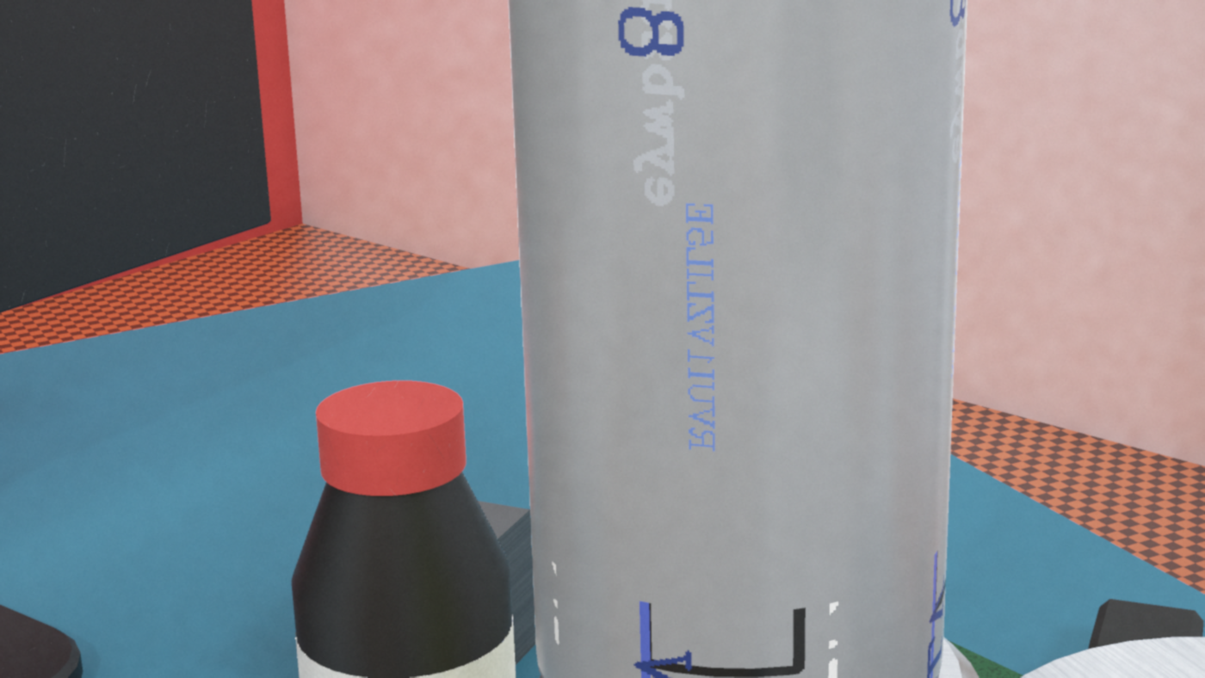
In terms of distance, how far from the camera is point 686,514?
0.277m

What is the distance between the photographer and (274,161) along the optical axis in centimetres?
420.6

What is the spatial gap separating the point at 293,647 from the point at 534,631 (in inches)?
2.73

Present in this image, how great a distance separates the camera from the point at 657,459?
27.5 cm

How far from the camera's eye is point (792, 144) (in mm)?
257

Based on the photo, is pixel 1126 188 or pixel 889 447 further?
pixel 1126 188

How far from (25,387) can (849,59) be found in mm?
569

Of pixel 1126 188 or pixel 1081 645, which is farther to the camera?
pixel 1126 188

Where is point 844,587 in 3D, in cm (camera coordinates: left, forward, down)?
(-3.5, 28.2, 3.6)

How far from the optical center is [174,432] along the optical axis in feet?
2.340

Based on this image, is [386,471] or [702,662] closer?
[702,662]

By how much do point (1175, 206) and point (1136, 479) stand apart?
410 mm

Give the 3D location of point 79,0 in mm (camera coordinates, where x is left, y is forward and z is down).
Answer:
(158, 588, -102)

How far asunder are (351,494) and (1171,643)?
192mm

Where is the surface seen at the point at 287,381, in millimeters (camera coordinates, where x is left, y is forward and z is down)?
(123, 759, 17)

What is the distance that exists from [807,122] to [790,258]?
0.74 inches

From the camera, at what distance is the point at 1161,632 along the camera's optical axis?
0.501m

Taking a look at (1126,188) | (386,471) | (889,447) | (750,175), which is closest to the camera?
(750,175)

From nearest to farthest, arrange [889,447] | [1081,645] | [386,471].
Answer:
1. [889,447]
2. [386,471]
3. [1081,645]

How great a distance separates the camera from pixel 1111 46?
286.4 cm

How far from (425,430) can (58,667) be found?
196 millimetres

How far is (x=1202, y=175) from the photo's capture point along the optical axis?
9.259 feet

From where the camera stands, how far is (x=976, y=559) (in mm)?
599
